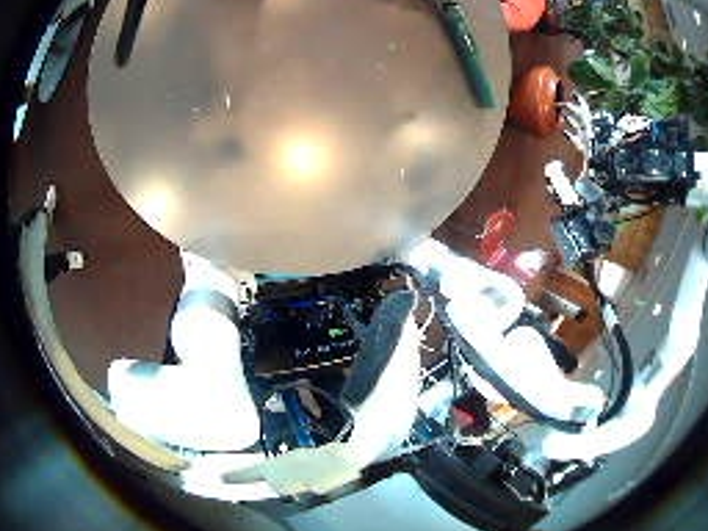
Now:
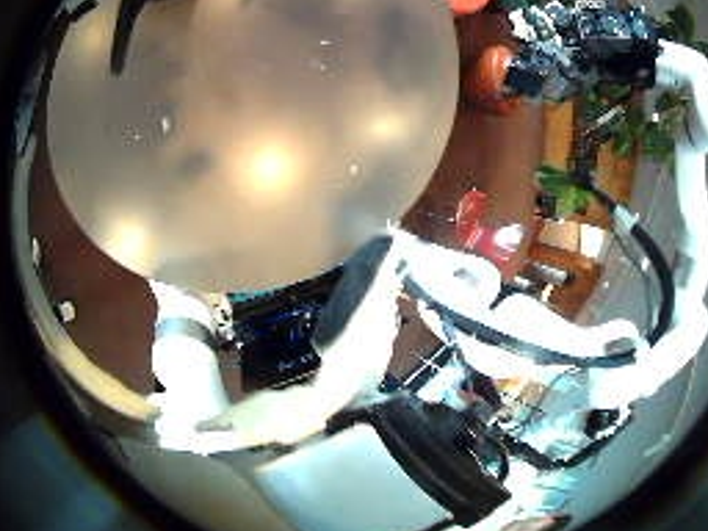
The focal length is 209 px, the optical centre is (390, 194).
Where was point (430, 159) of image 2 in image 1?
[468, 174]
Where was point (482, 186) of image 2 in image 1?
[512, 207]
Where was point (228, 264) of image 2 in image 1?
[260, 244]
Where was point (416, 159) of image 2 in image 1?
[455, 177]
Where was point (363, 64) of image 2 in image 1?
[417, 75]
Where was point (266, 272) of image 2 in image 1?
[297, 260]
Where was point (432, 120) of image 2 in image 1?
[476, 143]
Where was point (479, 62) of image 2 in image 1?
[525, 81]
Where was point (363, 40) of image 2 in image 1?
[420, 50]
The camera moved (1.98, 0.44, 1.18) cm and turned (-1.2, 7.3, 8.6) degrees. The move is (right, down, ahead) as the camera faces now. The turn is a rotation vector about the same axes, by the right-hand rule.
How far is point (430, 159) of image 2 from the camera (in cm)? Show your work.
Match in image 1: (468, 174)
Lens distortion: small
Corrected for the turn = (468, 174) rotated by (1.2, -7.3, -8.6) degrees = (435, 161)
Disparity in x = 435 - 430 = 5 px, too small to triangulate
Estimated depth ~ 51.6 cm
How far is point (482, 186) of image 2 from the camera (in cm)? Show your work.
Match in image 1: (512, 207)
Lens distortion: too large to triangulate
Estimated depth ~ 248.7 cm
